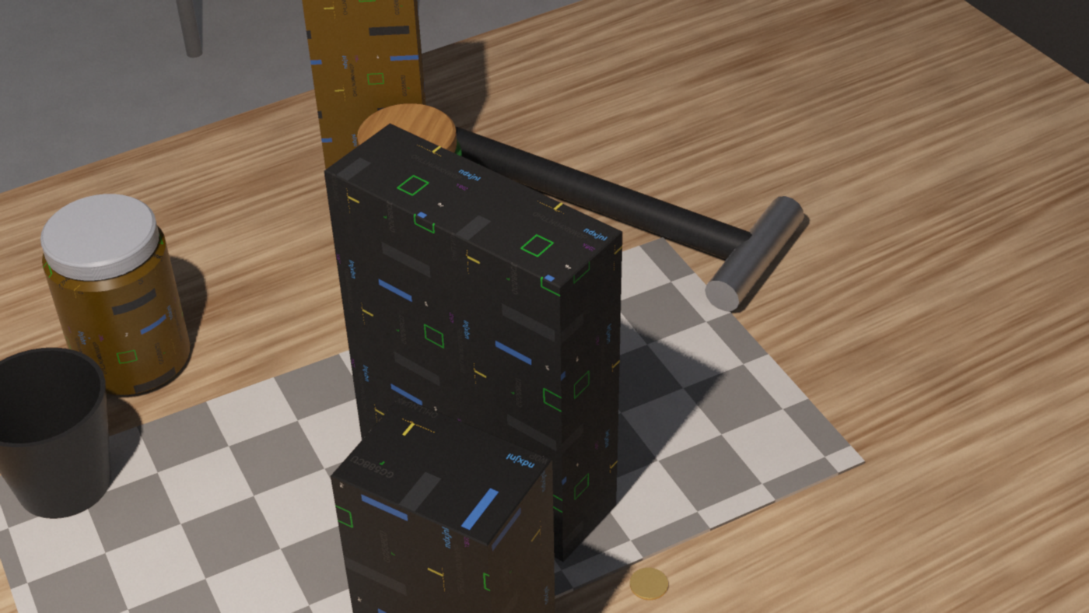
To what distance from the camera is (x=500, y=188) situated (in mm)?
864

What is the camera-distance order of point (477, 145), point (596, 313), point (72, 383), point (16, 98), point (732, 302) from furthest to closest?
1. point (16, 98)
2. point (477, 145)
3. point (732, 302)
4. point (72, 383)
5. point (596, 313)

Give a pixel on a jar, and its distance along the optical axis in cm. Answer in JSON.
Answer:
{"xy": [116, 290], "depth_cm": 100.3}

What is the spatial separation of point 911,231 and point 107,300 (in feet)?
1.929

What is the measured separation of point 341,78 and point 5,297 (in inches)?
11.67

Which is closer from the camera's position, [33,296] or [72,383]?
[72,383]

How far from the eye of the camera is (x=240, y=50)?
276.3cm

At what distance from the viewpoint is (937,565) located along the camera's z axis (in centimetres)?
95.6

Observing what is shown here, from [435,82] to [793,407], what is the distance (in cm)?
46.6

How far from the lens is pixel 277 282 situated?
1155mm

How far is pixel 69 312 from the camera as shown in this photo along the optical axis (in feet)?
3.346

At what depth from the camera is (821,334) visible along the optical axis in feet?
3.629

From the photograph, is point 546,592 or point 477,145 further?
point 477,145

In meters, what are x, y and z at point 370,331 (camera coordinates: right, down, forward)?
(-0.105, 0.015, 0.945)

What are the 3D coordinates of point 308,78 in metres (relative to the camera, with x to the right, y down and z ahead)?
(-0.406, -0.392, 2.698)

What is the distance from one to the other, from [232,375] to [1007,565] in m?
0.526

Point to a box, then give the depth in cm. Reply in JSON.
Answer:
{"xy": [483, 310], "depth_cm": 85.9}

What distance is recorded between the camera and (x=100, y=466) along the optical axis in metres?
0.983

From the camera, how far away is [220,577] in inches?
37.56
